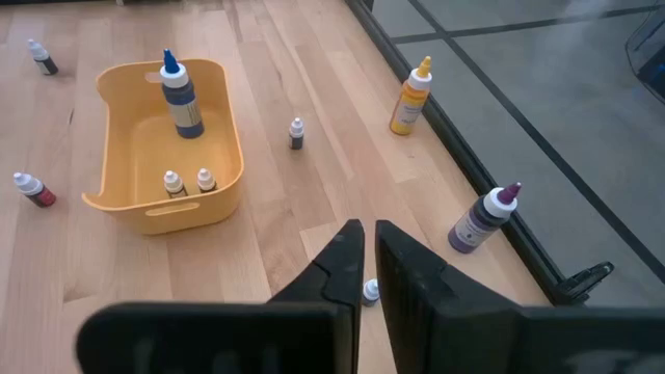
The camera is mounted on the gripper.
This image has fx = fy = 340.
the blue bottle vertical misalignment, end effector frame (mm): up: 20
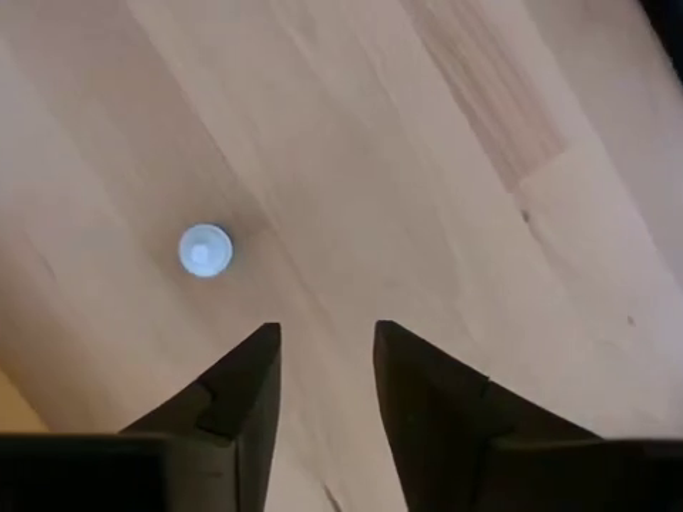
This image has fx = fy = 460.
the white-capped bottle vertical misalignment, end effector frame (mm): up: 8
